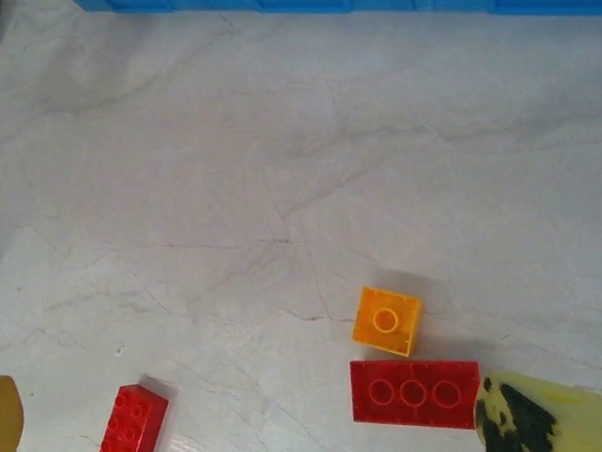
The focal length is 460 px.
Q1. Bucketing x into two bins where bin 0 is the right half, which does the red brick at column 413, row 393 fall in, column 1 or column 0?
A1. Column 0

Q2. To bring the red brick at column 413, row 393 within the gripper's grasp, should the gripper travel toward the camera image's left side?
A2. No

